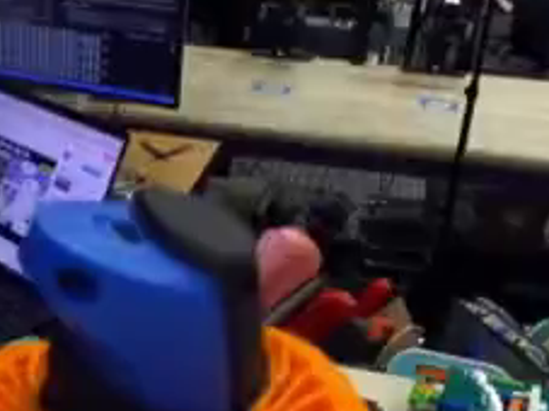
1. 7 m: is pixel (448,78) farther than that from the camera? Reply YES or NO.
NO.
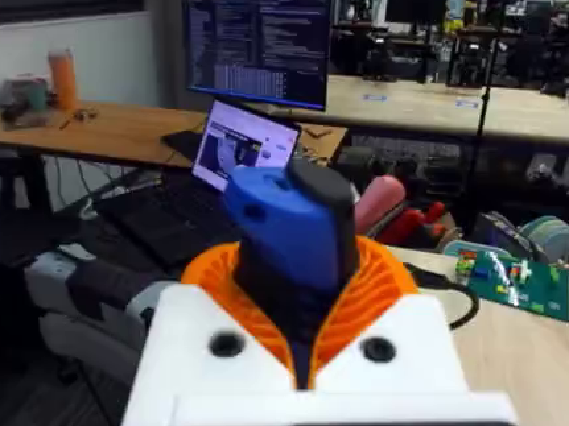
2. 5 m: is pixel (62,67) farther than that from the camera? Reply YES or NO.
NO.
